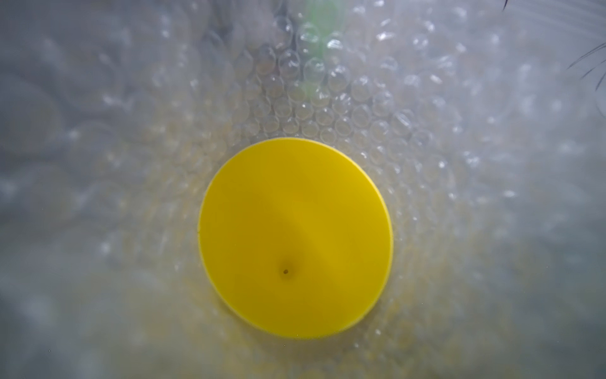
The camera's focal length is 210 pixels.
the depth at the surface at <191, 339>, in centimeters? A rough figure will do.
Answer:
About 7 cm
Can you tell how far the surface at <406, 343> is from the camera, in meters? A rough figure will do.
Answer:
About 0.07 m
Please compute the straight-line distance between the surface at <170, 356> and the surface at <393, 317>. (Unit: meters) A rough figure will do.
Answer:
About 0.07 m
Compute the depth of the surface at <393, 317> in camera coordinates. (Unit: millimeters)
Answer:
About 76 mm
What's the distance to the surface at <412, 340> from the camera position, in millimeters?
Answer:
About 68 mm
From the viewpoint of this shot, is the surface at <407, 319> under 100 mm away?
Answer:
Yes
